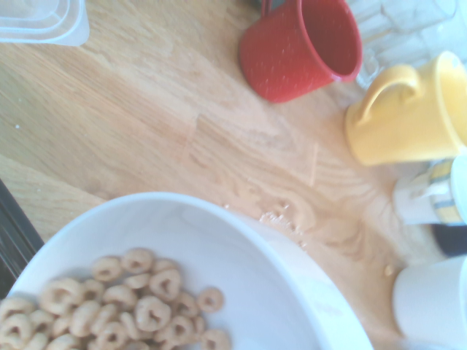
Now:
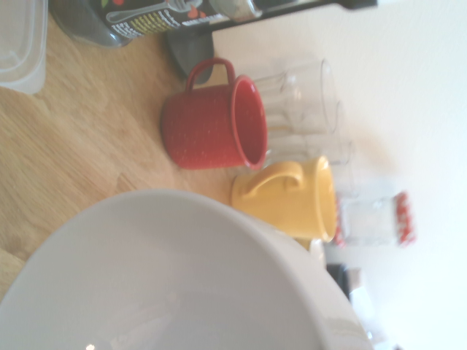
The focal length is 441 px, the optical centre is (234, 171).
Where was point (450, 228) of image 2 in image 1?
out of view
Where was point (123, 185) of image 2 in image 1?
[204, 126]
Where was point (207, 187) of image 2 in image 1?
[312, 120]
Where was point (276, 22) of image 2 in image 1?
out of view
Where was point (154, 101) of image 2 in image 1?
[227, 38]
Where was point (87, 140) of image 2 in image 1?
[155, 86]
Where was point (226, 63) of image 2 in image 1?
out of view
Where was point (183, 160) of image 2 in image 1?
[267, 92]
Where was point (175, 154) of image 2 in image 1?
[258, 88]
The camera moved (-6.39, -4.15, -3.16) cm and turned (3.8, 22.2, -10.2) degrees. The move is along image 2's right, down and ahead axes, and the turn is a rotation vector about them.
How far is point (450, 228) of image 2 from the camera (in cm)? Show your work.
Match in image 1: out of view, so can't triangulate
Depth by eye ≈ 66.2 cm
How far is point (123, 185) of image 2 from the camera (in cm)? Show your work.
Match in image 1: (204, 126)
Lens distortion: small
Without the rotation = (204, 126) rotated by (-3.8, -22.2, 10.2) degrees = (27, 131)
Disparity in x = 27 - 123 = -96 px
Pixels from centre = 27 - 234 = -207 px
Depth = (focal length · move right - pixels from centre · move ahead) / disparity = (441 · (-6.39) - (-207) · (-3.16)) / (-96) = (-2817.99 - 654.12) / (-96) = -3472.11 / (-96) = 36.2 cm
